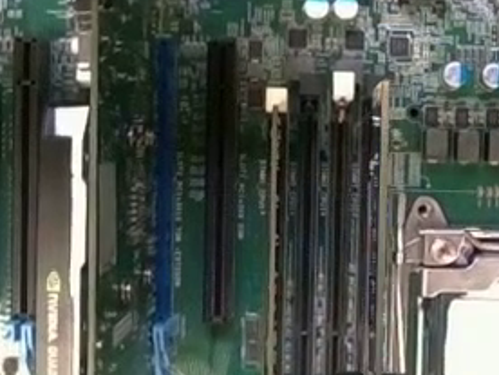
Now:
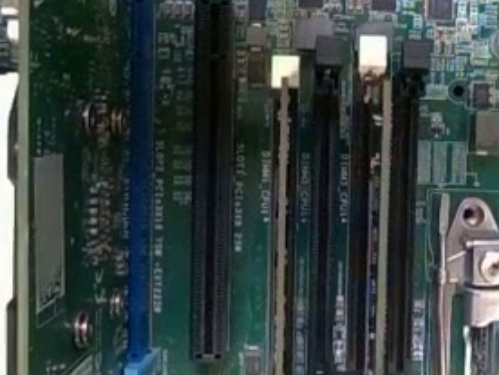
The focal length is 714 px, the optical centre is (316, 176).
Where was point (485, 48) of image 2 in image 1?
[434, 79]
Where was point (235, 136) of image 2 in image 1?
[239, 148]
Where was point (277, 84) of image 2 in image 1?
[270, 109]
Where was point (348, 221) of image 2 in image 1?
[326, 215]
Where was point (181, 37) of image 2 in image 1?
[196, 70]
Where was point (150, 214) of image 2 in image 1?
[172, 209]
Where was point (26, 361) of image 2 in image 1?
[93, 306]
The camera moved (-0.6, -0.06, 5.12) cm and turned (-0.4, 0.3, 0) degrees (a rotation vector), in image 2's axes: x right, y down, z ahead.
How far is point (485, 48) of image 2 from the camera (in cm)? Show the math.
Match in image 1: (434, 79)
Lens distortion: small
Corrected for the turn = (434, 79) rotated by (0.4, -0.3, 0) degrees = (430, 74)
Shift in x = 430 - 485 = -55 px
Pixels from centre = 430 - 316 = 114 px
Depth = (focal length * move right - pixels from centre * move ahead) / shift = (714 * (-0.6) - 114 * 5.12) / (-55) = (-428.4 - 583.68) / (-55) = -1012.08 / (-55) = 18.4 cm
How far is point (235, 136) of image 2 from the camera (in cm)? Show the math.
Match in image 1: (239, 148)
Lens distortion: small
Corrected for the turn = (239, 148) rotated by (0.4, -0.3, 0) degrees = (235, 143)
Shift in y = 143 - 136 = 7 px, too small to triangulate
Depth ~ 18.3 cm
